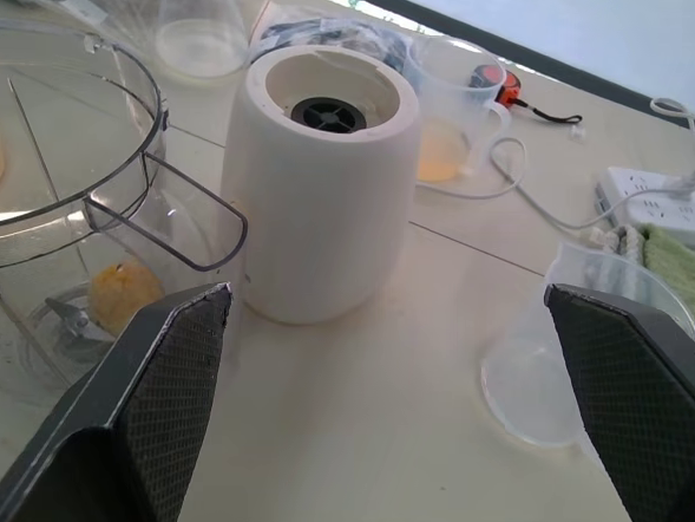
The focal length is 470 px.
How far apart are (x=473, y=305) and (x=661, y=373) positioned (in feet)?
1.074

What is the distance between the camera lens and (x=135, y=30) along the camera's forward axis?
52.3cm

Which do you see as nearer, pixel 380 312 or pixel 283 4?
pixel 380 312

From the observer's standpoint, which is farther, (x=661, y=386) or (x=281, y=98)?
(x=281, y=98)

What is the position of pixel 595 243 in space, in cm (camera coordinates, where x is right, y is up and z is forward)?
(23.8, 1.6, 44.7)

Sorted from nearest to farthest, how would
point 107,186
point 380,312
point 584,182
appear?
point 107,186, point 380,312, point 584,182

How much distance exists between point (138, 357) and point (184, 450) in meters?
0.018

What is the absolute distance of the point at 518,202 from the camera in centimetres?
47.8

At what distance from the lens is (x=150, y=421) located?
63mm

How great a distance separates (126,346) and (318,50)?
26.8 centimetres

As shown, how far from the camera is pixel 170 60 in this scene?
1.685 feet

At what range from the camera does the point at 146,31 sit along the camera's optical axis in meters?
0.526

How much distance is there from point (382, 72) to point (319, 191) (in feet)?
0.311

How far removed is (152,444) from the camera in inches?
2.47

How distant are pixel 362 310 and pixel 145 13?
426mm

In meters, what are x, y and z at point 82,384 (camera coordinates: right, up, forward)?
(-0.035, -0.016, 0.061)

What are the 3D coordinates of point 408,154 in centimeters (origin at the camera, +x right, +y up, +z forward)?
(3.5, 6.0, 26.4)

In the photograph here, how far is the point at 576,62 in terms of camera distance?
795 mm

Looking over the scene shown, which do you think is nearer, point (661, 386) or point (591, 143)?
point (661, 386)

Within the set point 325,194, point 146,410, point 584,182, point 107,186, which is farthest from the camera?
point 584,182

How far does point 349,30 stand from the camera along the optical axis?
566mm

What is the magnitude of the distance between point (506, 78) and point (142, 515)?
0.644 m

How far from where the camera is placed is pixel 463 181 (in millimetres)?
477
